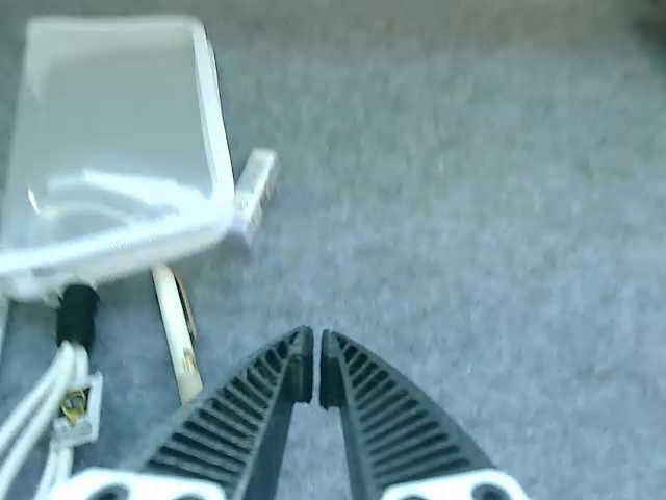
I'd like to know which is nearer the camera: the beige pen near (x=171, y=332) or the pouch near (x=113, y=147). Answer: beige pen
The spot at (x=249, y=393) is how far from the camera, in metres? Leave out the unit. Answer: 0.102
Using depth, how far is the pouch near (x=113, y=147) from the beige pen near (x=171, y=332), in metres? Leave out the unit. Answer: 0.143
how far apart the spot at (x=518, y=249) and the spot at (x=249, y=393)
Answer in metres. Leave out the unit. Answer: 0.206
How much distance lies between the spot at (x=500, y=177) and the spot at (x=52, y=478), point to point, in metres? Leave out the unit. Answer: 0.280
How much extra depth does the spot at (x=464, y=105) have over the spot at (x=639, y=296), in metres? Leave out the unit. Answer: 0.077
